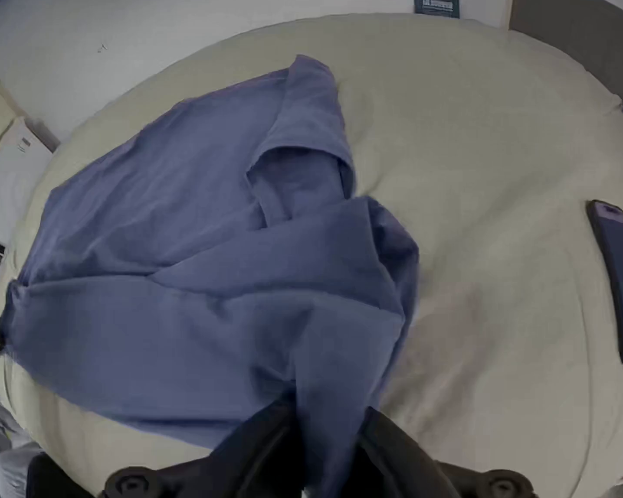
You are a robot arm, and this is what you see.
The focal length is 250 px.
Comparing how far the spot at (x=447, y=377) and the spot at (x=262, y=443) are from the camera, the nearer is the spot at (x=262, y=443).
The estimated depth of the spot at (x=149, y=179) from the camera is 21.0 cm.
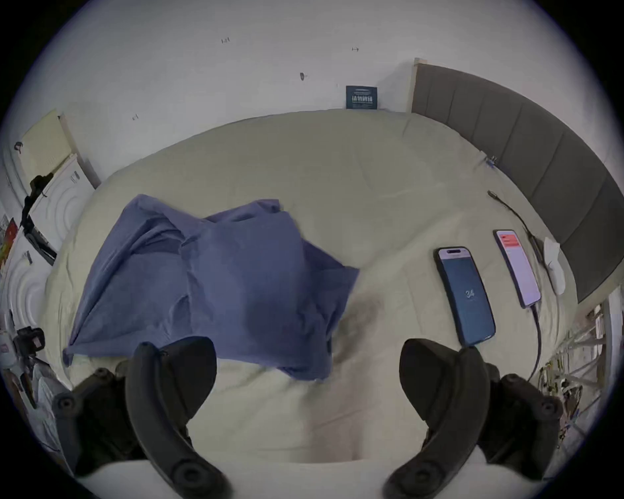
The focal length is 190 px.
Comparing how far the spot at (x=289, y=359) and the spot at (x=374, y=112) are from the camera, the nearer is the spot at (x=289, y=359).
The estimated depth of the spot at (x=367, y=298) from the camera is 21.5 cm.
